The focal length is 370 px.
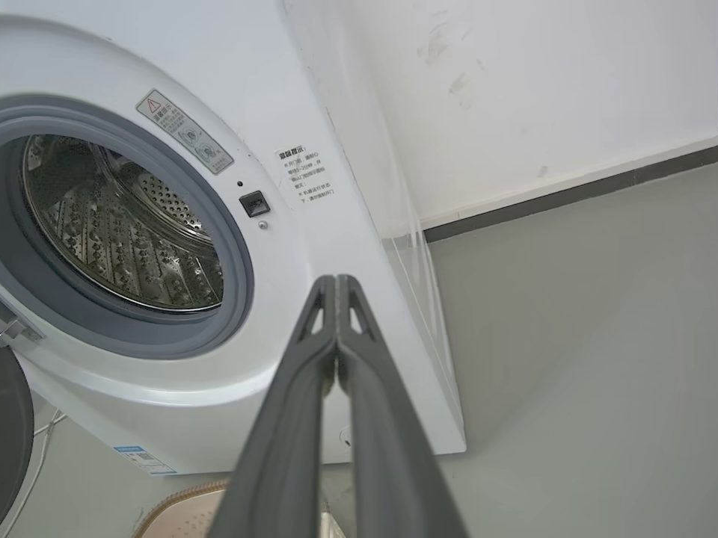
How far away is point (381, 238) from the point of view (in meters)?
0.339

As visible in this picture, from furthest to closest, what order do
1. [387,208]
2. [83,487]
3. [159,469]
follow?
[83,487]
[159,469]
[387,208]

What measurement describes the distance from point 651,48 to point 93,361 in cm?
116.3

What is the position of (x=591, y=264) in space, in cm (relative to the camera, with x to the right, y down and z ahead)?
(47.5, -1.1, 78.0)

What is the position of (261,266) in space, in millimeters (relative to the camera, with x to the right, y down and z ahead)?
(-104, -3, 383)

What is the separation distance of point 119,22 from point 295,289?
0.888 ft

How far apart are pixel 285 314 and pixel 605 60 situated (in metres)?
0.834

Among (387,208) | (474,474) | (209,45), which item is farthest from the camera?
(474,474)

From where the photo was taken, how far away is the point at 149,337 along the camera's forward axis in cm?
49.4

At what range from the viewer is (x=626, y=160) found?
34.61 inches

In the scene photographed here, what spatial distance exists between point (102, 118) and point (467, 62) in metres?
0.731

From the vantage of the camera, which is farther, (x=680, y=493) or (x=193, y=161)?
(x=680, y=493)

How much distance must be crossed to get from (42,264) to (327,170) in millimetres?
444

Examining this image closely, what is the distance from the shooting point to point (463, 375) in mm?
689

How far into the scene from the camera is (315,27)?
12.20 inches

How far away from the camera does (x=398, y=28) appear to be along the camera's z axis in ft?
2.460

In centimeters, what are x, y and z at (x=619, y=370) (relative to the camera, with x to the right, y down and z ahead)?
(40.3, 15.8, 59.0)

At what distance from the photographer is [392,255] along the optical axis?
1.218ft

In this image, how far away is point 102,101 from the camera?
284 millimetres

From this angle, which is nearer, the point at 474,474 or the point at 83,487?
the point at 474,474

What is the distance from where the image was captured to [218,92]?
260 millimetres

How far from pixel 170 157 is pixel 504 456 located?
0.584 meters

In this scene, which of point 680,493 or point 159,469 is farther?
point 159,469
